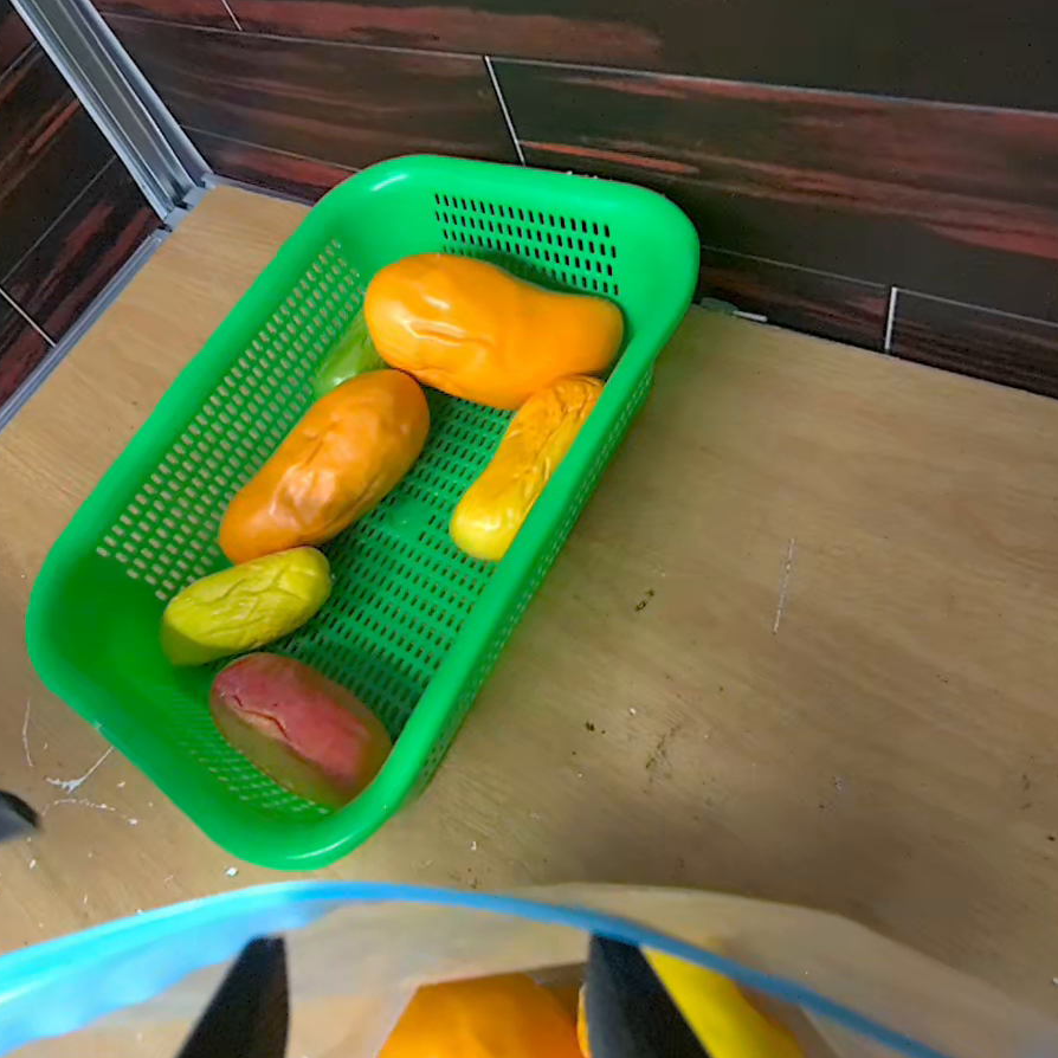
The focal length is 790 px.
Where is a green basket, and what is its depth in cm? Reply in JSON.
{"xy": [412, 630], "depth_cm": 45.4}
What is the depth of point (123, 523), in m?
0.476
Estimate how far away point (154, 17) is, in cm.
64.0
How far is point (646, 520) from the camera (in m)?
0.443
